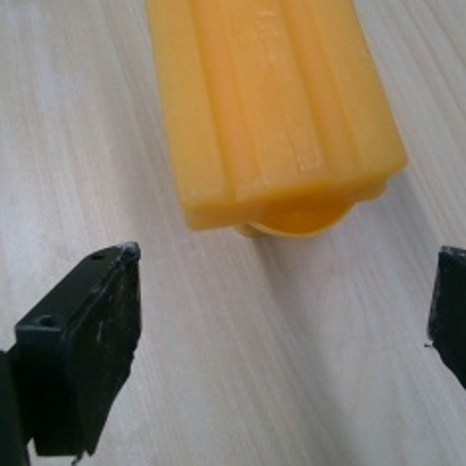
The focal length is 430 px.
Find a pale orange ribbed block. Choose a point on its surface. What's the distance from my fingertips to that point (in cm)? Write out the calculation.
Where the fingertips would meet: pixel (277, 262), depth ≈ 11.2 cm
Pale orange ribbed block: pixel (286, 147), depth ≈ 13.2 cm
Ahead = object depth - fingertip depth = 13.2 - 11.2 = 2.0 cm
Right of the fingertips ≈ 0.4 cm
Down from the fingertips ≈ -3.4 cm
Distance = √(ahead² + right² + down²) = √(2.0² + 0.4² + (-3.4)²) = 4.0 cm
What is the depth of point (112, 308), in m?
0.082
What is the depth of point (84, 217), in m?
0.217
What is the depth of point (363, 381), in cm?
19.3
